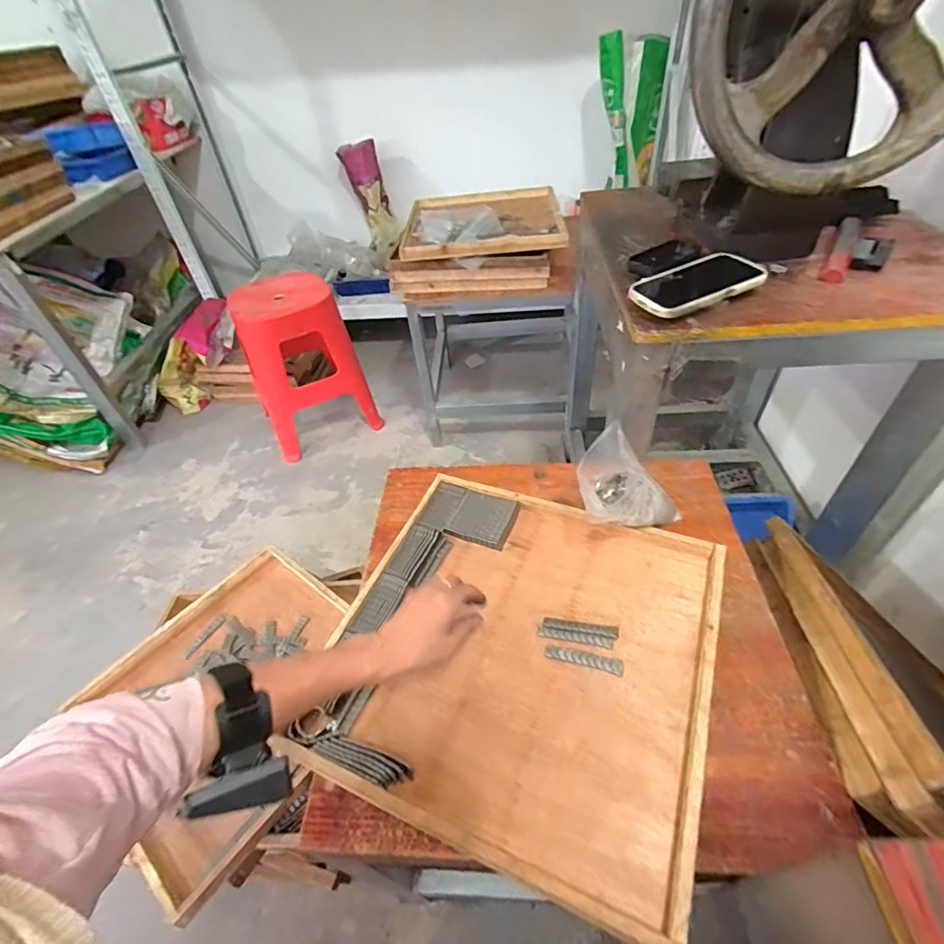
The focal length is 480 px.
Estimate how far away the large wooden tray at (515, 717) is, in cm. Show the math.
Opposite edges: (279, 743), (687, 941)
Real size ≈ 51.6 cm
Size in the image = √((687 - 279)² + (941 - 743)²) = 454 px
Distance from the camera = focal length × real size / size in the image = 480 × 51.6 / 454 = 54.6 cm
